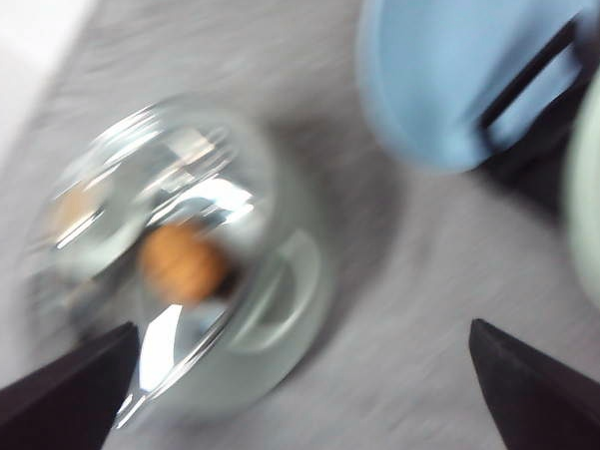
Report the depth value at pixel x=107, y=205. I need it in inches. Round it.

13

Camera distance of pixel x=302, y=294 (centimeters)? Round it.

34

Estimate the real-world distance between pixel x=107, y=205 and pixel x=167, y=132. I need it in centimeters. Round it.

8

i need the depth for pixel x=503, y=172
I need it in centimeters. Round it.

35

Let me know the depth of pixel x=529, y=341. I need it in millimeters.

324

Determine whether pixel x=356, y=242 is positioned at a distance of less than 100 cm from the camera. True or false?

true

